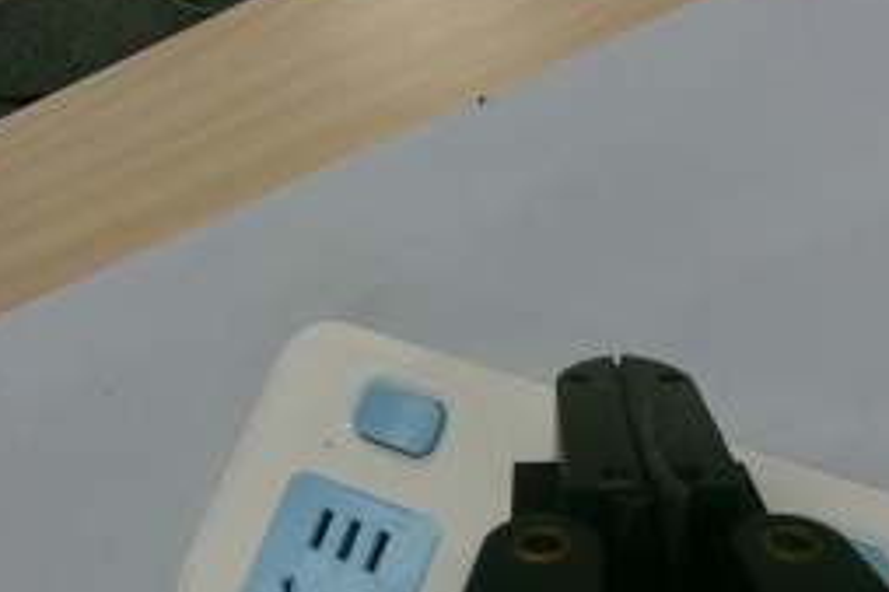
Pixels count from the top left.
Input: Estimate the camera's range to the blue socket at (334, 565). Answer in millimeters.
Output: Roughly 143 millimeters
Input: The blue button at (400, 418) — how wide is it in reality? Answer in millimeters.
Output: Roughly 12 millimeters
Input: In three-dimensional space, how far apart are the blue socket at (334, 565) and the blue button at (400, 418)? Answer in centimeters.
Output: Roughly 3.0 centimeters
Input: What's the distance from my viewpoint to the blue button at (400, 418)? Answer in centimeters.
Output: Roughly 14.8 centimeters
